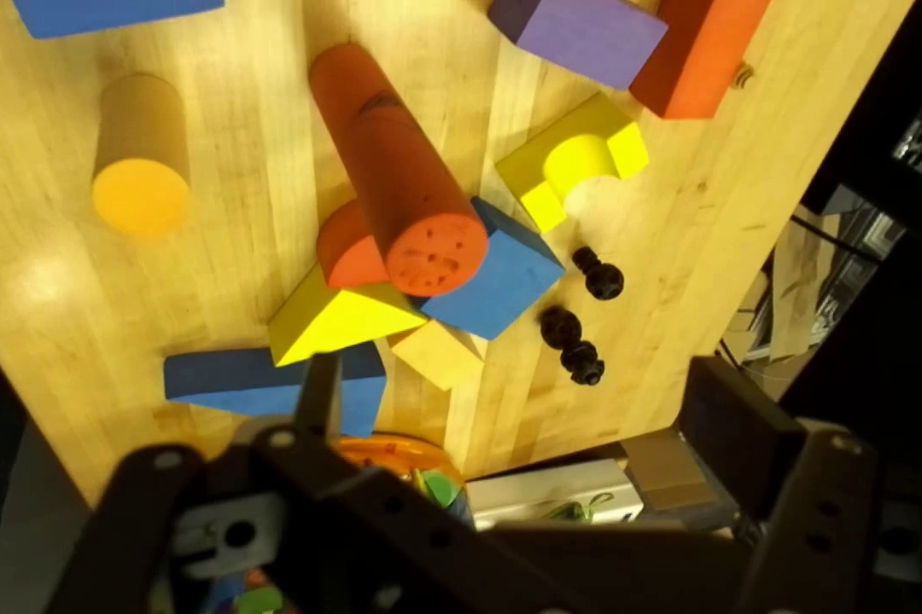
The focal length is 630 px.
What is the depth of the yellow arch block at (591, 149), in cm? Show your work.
Real size ≈ 7.7 cm
Opposite edges: (516, 199), (634, 121)
Size in pixels = sqrt((634 - 516)^2 + (199 - 121)^2) = 141 px
Distance = focal length * real size / size in pixels = 630 * 7.7 / 141 = 34.4 cm
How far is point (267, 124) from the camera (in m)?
0.33
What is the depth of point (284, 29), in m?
0.30
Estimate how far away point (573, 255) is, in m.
0.47
